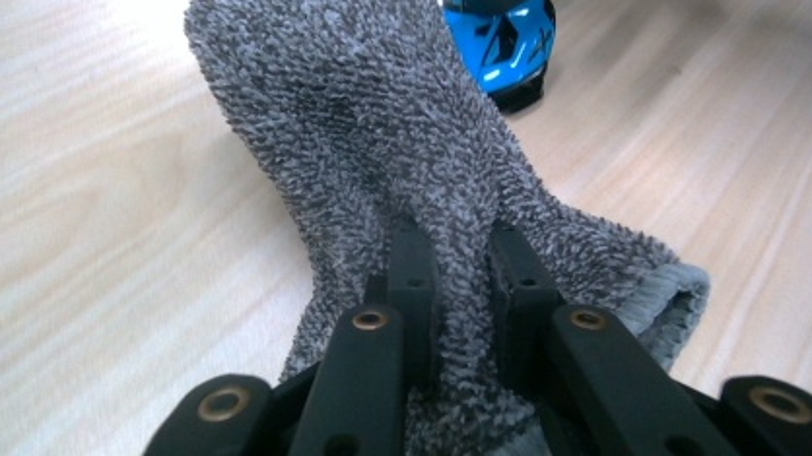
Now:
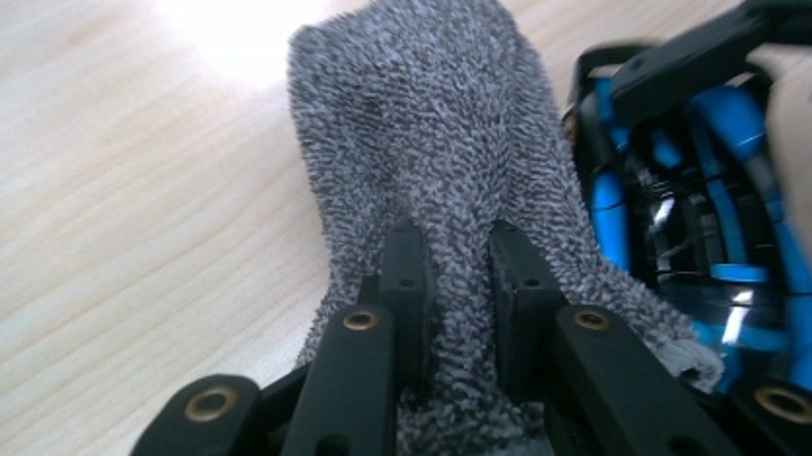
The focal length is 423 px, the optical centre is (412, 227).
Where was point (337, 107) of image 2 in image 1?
moved
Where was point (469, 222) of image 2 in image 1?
moved
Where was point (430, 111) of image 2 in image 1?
moved
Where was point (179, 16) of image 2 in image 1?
out of view
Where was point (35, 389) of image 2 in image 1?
out of view
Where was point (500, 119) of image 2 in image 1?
moved
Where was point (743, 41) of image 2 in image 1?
moved
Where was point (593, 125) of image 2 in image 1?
moved
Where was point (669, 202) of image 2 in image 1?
out of view
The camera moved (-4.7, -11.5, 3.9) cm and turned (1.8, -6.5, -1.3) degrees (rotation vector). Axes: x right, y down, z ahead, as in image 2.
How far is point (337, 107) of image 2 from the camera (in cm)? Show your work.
Match in image 1: it moved, so can't triangulate
Depth ≈ 9.0 cm
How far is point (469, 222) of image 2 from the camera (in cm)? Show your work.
Match in image 1: it moved, so can't triangulate
Depth ≈ 8.1 cm
